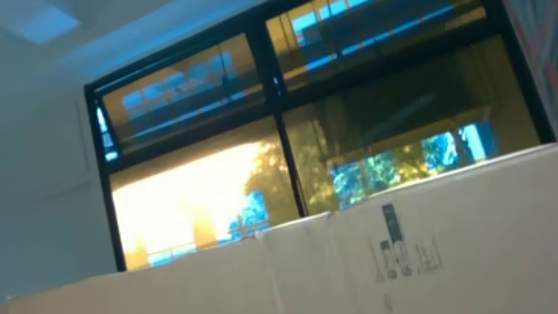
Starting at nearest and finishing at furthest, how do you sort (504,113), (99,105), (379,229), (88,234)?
(379,229) → (504,113) → (88,234) → (99,105)

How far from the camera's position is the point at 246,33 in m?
3.378

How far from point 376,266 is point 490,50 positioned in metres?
2.336

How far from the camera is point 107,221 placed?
3.283m

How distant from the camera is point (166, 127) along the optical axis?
345.3cm

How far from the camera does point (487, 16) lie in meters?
2.937

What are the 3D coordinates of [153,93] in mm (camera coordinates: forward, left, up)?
(3520, 890, 447)

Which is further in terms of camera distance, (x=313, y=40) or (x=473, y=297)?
(x=313, y=40)

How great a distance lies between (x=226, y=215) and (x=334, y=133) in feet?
2.822

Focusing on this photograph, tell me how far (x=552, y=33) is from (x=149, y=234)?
8.351ft

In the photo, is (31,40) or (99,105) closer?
(31,40)

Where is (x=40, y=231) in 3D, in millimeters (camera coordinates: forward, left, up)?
(3430, 1725, -533)

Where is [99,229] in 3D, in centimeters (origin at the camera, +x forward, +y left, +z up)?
(329.1, 122.7, -49.5)

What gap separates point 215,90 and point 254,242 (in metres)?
2.514

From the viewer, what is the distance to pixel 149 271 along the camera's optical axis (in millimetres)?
1038

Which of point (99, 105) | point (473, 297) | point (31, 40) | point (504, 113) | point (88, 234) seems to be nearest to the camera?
point (473, 297)

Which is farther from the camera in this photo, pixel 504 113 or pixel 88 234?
pixel 88 234

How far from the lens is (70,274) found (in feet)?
10.837

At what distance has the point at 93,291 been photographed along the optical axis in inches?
42.48

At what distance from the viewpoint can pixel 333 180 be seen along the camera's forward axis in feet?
10.073

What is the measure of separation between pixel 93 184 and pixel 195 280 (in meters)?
2.623

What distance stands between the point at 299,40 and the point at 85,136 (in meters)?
1.605

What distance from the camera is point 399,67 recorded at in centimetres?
303.9
